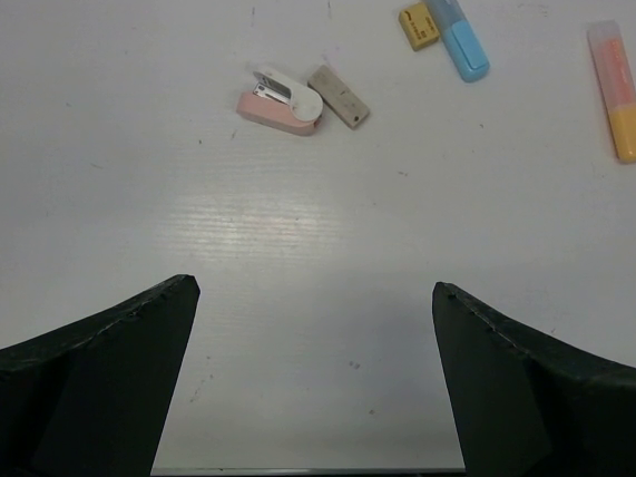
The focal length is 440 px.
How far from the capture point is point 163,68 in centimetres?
36.6

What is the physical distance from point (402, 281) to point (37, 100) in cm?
33.7

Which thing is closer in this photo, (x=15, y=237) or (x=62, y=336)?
(x=62, y=336)

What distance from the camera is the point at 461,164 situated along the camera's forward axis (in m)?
0.36

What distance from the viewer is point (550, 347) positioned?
8.8 centimetres

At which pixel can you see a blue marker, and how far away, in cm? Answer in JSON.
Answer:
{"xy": [453, 25], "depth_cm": 34.9}

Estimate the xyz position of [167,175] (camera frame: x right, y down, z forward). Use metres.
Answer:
(-0.123, -0.052, 0.361)

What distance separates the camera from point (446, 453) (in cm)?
34.7

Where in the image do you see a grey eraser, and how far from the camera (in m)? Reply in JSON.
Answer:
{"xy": [339, 96], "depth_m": 0.351}

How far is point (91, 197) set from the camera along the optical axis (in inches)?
14.22

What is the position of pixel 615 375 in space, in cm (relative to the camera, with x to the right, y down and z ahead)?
(4.9, 2.2, 6.9)

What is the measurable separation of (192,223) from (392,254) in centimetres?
16.5

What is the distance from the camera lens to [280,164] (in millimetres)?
360

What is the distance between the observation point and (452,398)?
0.405ft

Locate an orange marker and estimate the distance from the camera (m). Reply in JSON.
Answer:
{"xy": [619, 93], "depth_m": 0.344}

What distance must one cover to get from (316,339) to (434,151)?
0.18 metres

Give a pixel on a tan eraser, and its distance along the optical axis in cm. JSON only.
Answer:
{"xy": [418, 26], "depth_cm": 35.2}

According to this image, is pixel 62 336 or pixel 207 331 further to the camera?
pixel 207 331

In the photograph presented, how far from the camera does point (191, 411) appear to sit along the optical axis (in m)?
0.35

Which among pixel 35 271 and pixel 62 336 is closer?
pixel 62 336
